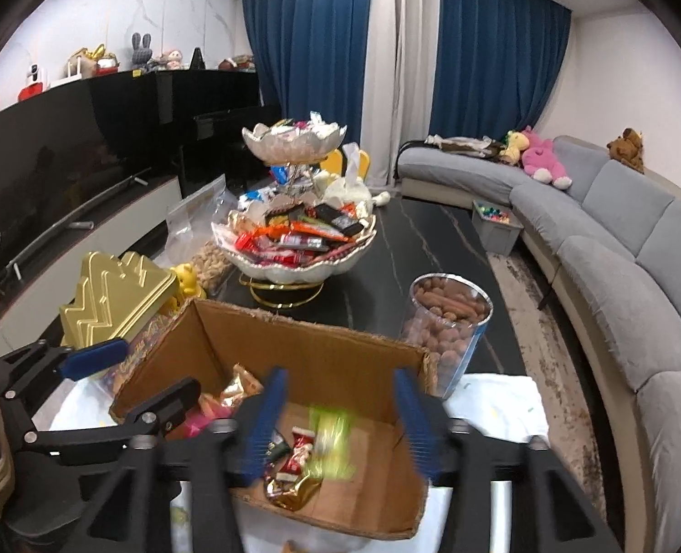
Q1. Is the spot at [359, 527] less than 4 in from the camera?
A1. no

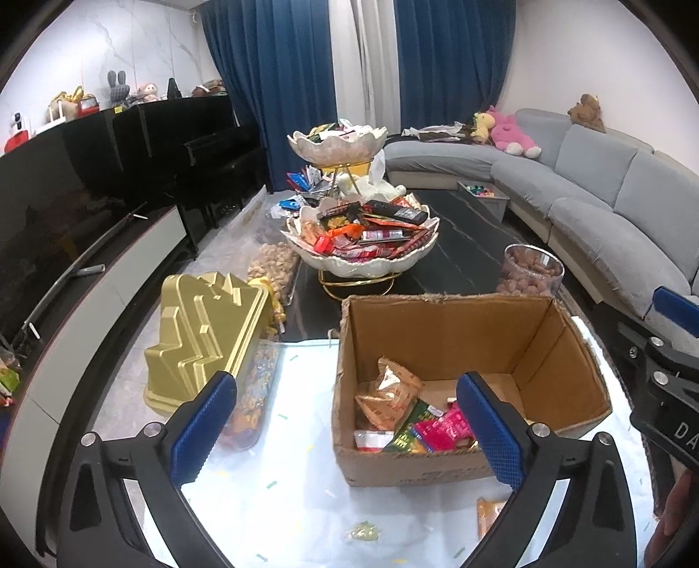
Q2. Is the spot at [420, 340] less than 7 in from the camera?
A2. no

